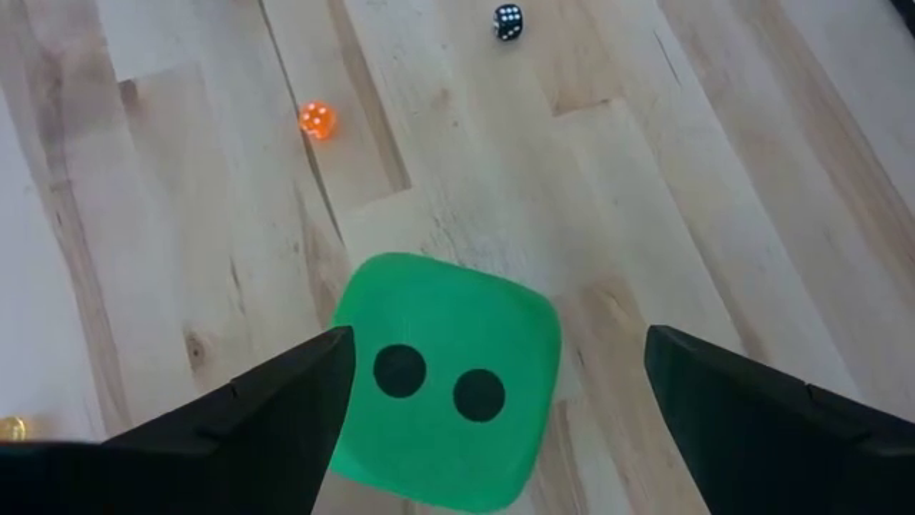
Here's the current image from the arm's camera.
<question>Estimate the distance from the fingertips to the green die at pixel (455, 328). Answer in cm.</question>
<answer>Approx. 4.6 cm</answer>
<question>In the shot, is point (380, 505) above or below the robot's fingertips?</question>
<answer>Below</answer>
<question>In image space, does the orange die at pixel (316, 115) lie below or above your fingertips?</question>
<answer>Above</answer>
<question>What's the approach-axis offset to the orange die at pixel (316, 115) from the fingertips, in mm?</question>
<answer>Approx. 154 mm</answer>
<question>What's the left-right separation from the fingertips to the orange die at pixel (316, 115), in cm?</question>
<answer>Left by 8.6 cm</answer>
